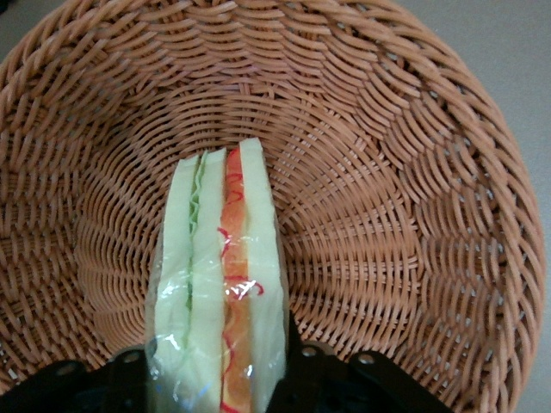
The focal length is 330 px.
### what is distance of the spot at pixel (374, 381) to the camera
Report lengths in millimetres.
~94 mm

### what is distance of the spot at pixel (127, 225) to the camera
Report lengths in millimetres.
~214 mm

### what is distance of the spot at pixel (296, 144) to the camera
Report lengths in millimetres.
~190 mm

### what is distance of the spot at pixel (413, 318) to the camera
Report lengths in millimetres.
~184 mm

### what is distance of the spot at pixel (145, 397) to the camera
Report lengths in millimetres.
~86 mm

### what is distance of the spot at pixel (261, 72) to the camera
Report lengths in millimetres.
~184 mm

